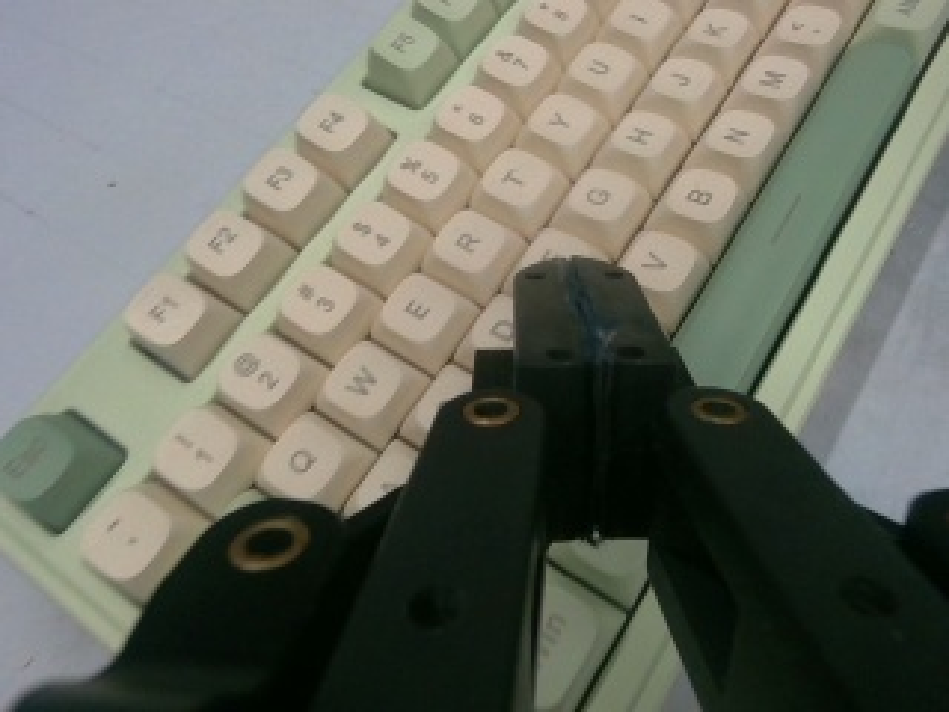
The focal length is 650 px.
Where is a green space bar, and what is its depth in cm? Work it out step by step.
Position in the image: (748, 298)
Edge pixels: (761, 192), (834, 232)
Span in the image = √((834 − 761)² + (232 − 192)²) = 83 px
Actual span ≈ 1.7 cm
Distance from the camera = focal length × actual span / span in the image = 650 × 1.7 / 83 = 13.3 cm
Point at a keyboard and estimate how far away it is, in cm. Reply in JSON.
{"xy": [689, 140], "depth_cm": 14.9}
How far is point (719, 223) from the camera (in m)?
0.14
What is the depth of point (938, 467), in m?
0.14
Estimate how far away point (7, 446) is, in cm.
12.5
